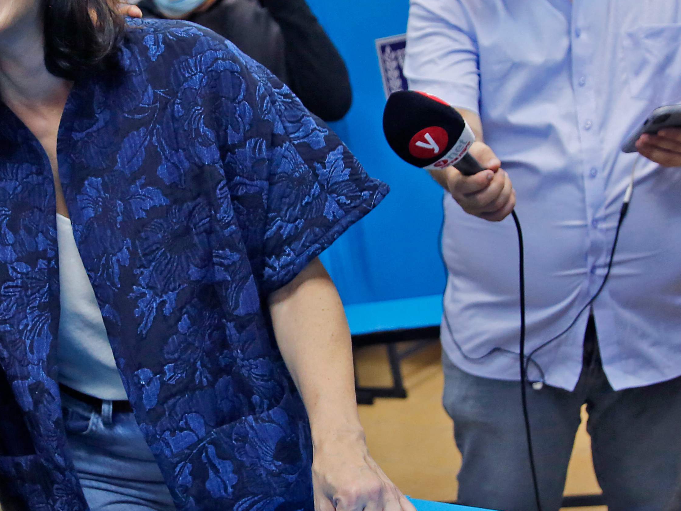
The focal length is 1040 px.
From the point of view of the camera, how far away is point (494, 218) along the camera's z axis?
5.15 feet

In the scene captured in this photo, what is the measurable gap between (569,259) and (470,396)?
29 centimetres

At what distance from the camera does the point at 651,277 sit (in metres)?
1.75

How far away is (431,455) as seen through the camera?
150 inches

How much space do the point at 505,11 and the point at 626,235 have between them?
0.41 metres

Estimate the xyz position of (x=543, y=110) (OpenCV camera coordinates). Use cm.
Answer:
(32, -23, 174)

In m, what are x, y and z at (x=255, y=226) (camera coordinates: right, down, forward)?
(-0.10, -0.03, 1.21)

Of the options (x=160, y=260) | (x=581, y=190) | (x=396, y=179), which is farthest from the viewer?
(x=396, y=179)

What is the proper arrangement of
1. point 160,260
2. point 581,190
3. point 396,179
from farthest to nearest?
point 396,179
point 581,190
point 160,260

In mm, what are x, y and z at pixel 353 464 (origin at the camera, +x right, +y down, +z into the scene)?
(11, 204, 1038)

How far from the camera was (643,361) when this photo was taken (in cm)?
177

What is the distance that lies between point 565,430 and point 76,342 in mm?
988

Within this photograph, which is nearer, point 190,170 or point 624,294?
point 190,170

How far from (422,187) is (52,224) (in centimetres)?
228

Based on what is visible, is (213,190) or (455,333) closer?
(213,190)

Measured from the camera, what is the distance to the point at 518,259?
1.78 metres

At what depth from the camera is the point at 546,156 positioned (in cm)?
174

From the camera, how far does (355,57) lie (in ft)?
11.5

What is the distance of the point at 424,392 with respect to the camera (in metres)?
4.54

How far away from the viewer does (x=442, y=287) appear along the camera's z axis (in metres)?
3.41

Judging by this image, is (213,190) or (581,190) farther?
(581,190)

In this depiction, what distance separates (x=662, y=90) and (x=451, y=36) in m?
0.34

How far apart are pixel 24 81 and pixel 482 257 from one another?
885 millimetres
